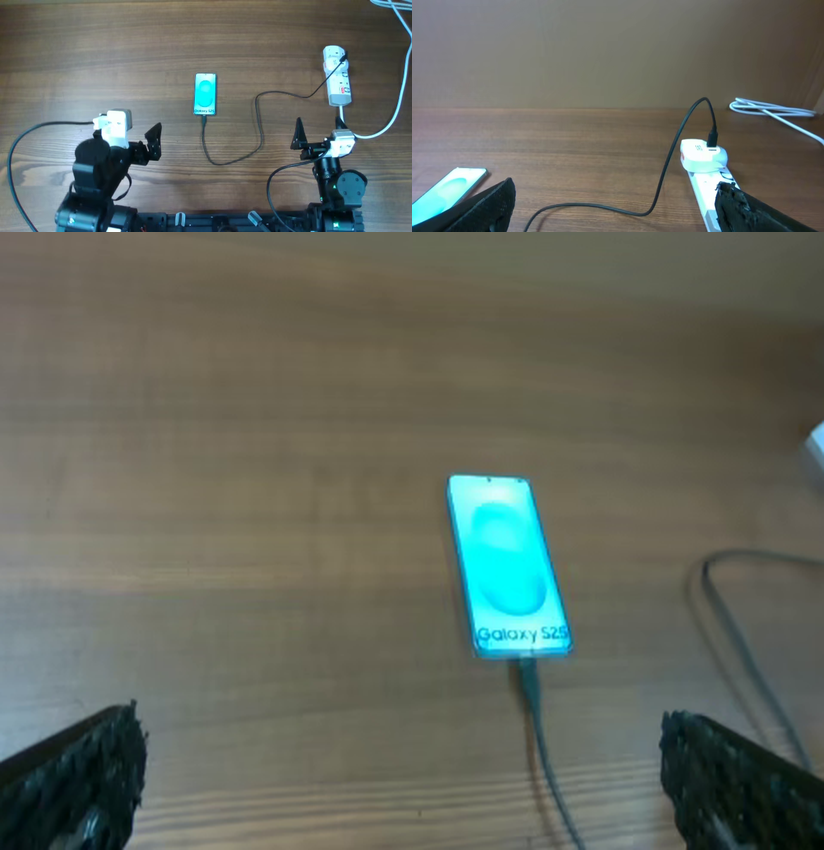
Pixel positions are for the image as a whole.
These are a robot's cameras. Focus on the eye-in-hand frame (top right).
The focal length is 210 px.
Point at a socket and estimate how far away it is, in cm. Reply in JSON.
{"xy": [704, 174], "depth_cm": 33.2}
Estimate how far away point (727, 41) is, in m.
0.56
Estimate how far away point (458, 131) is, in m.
0.53
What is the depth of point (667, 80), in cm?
61.0
